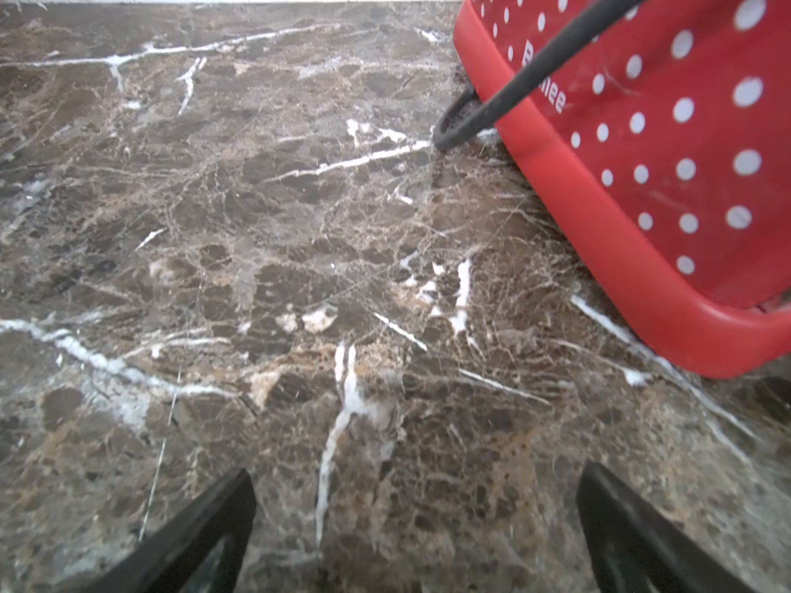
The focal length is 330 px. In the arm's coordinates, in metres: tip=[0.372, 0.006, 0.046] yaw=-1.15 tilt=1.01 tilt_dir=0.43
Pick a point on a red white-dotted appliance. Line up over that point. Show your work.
Red white-dotted appliance: pixel (698, 147)
Spot straight below the gripper: (417, 490)
Error right in the picture ~ 0.087 m
Error up in the picture ~ 0.085 m
Picture right, in the arm's axes = (cos(yaw), sin(yaw)) = (cos(-1.15), sin(-1.15)) = (0.408, -0.913)
Picture up, in the arm's axes = (-sin(yaw), cos(yaw)) = (0.913, 0.408)
Move = error right * picture right + error up * picture up = 0.087 * (0.408, -0.913) + 0.085 * (0.913, 0.408) = (0.113, -0.045) m
Goal = tip + move = (0.372, 0.006) + (0.113, -0.045) = (0.485, -0.039) m
Distance to move = sqrt(0.113**2 + (-0.045)**2) = 0.122 m
Already lined up (within 0.02 m)? 0.122 >= 0.02, so no
